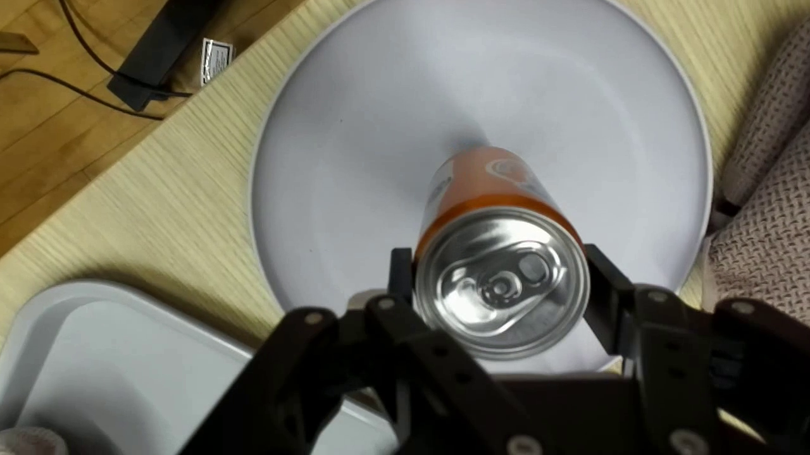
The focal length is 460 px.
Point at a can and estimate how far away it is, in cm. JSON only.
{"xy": [502, 286], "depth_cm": 14.7}
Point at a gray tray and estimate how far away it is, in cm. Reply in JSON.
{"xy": [119, 370], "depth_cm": 30.9}
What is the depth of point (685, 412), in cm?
7.5
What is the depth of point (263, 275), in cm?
27.4
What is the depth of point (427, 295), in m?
0.149
